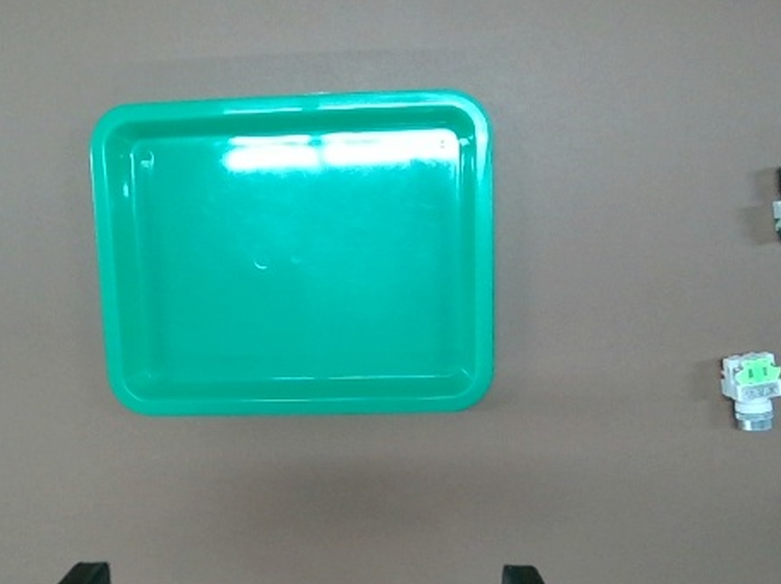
Width across the green tray, please. Use inches. 13 inches.
The green tray is how far from the camera, in inches? 23 inches.
